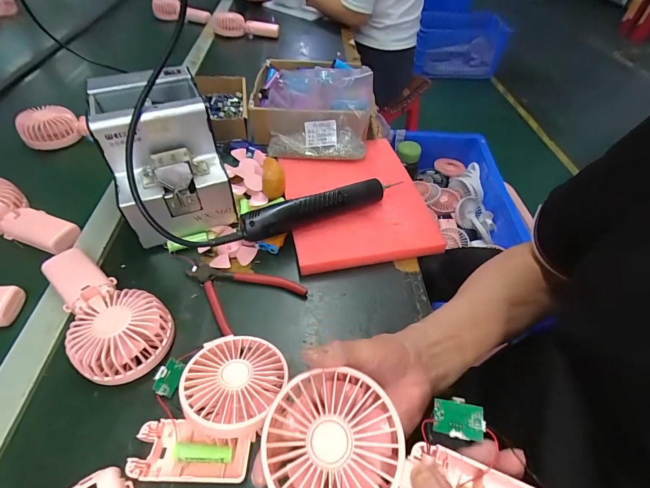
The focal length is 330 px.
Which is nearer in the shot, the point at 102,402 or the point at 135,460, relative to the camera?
the point at 135,460

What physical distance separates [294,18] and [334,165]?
755mm

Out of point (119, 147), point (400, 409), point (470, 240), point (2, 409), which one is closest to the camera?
point (400, 409)

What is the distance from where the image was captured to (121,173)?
394 millimetres

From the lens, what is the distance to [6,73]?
123.0 cm

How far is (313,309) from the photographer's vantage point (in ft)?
1.26

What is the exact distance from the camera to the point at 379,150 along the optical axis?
0.55 metres

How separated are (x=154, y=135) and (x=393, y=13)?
83.6 centimetres

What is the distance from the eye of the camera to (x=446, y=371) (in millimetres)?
294

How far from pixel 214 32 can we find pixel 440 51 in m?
1.46

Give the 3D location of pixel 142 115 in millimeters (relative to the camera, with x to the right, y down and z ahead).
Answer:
(-202, -142, 371)

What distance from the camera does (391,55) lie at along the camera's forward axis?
1020 millimetres

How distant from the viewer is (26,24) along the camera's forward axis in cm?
110.6

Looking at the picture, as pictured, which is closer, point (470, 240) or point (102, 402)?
point (102, 402)

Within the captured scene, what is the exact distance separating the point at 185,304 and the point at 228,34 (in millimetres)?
842

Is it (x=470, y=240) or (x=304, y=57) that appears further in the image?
(x=304, y=57)

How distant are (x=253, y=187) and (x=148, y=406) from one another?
29.8 cm

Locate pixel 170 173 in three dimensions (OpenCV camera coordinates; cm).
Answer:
(-18.0, -8.3, 39.1)

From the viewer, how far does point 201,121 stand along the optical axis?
407 millimetres

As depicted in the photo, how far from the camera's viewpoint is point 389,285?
410 mm

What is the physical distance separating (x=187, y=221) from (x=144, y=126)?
11.7 cm

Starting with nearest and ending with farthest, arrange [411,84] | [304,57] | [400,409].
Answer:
[400,409] < [304,57] < [411,84]

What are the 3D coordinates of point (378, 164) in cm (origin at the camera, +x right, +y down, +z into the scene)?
(8.6, -12.6, 53.3)
